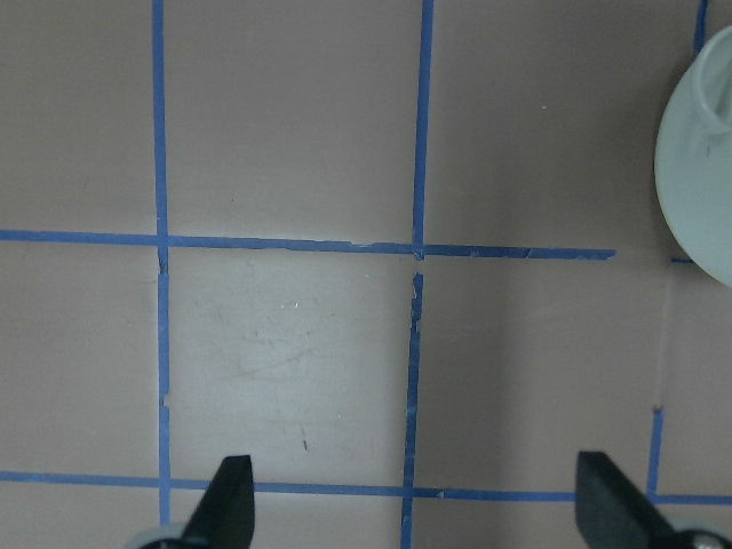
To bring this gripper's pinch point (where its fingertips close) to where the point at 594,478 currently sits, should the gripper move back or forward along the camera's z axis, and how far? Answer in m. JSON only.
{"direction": "back", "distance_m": 0.027}

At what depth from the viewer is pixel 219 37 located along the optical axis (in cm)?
47.1

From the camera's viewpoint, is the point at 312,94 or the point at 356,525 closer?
the point at 312,94

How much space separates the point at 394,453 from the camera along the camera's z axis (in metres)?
0.511

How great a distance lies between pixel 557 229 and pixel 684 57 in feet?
0.613

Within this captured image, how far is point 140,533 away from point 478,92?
53.4 cm

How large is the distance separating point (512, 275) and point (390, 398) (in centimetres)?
16.4

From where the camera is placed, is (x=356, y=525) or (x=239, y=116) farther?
(x=356, y=525)

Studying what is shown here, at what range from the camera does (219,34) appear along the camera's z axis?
471 millimetres

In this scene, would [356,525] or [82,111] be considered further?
[356,525]

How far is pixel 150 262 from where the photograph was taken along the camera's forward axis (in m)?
0.494

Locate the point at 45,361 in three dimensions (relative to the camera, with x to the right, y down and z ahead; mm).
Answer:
(-313, 85, 506)

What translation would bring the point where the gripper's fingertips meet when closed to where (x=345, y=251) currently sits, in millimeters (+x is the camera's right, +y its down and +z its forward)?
(-35, -79, 330)

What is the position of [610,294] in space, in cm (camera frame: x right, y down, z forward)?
(22.3, 2.0, 49.2)

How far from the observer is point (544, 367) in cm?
50.1

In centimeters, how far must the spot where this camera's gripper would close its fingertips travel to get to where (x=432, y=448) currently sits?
37.0

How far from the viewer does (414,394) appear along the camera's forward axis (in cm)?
50.3

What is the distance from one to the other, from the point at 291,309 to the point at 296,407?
9.6cm

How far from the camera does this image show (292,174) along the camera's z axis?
0.484m

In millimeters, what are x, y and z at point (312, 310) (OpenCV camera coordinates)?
(-55, 35, 497)

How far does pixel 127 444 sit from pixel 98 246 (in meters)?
0.194

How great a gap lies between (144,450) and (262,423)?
0.391 feet

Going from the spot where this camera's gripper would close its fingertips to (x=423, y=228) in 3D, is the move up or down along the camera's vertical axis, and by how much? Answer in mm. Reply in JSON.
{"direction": "up", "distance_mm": 100}

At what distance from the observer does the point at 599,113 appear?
1.558 feet

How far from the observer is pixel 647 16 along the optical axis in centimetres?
46.5
